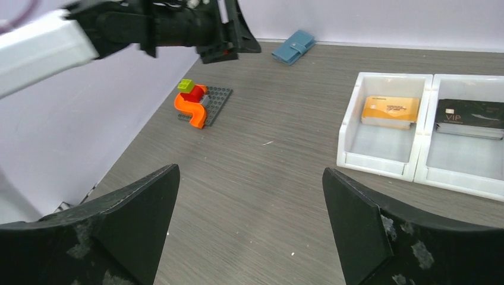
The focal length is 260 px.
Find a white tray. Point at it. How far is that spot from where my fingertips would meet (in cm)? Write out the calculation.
Where the fingertips would meet: pixel (248, 172), depth ~ 14.9 cm
White tray: pixel (378, 149), depth ~ 46.9 cm
Ahead = object depth - fingertip depth = 46.9 - 14.9 = 32.0 cm
Right of the fingertips ~ 23.3 cm
Down from the fingertips ~ -0.5 cm
Total distance = sqrt(ahead**2 + right**2 + down**2) = sqrt(32.0**2 + 23.3**2 + (-0.5)**2) = 39.6 cm
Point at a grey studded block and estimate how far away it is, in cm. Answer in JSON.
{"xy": [217, 93], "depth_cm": 73.2}
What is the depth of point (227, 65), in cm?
80.1
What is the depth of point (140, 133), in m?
0.78
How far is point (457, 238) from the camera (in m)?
0.05
